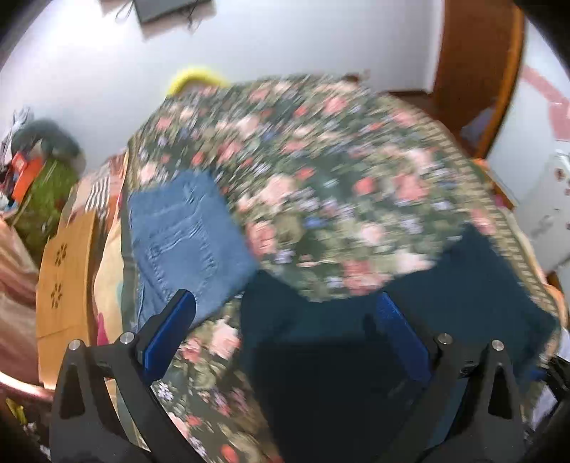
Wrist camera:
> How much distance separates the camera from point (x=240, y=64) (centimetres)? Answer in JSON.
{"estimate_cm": 99.9}
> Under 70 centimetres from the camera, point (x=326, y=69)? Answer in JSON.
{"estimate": false}
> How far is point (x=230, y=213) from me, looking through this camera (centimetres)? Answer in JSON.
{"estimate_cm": 33.1}
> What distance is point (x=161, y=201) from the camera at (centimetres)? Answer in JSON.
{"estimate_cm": 36.9}
